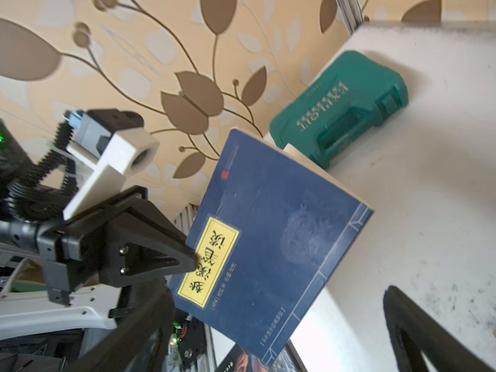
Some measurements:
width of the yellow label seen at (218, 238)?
0.025 meters
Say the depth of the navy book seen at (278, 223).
0.175 meters
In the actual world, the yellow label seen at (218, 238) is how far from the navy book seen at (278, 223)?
0.058 meters
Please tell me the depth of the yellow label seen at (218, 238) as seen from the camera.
0.189 meters
